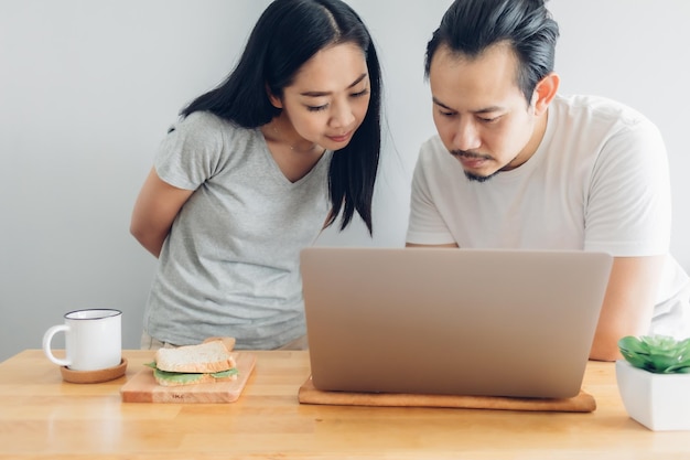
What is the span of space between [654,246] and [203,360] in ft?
3.00

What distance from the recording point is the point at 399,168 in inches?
75.3

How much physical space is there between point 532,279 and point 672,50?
1.42 metres

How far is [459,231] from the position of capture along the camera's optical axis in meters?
1.61

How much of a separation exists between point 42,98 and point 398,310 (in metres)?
1.48

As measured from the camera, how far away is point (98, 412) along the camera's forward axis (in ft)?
2.86

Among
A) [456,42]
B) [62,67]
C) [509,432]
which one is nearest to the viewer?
[509,432]

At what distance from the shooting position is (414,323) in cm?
83

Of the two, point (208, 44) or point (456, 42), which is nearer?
point (456, 42)

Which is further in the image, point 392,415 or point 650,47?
point 650,47

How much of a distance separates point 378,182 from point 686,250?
934 mm

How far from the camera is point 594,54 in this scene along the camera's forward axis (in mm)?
1876

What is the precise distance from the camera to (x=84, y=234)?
75.9 inches

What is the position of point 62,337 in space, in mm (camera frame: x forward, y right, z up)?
(1968, -848, -321)

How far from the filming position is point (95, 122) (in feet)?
6.18

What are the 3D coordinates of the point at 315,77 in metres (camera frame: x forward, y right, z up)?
(1.40, -0.06, 0.32)

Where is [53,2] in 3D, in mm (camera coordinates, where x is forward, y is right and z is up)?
(1849, -821, 639)

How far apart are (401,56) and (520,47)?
0.57m

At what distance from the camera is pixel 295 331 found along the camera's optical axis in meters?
1.65

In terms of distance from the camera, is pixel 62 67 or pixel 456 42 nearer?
pixel 456 42

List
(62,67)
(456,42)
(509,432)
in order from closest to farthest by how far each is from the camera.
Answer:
1. (509,432)
2. (456,42)
3. (62,67)

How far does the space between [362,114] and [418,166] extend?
25 cm

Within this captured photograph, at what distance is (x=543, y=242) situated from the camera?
1.50m
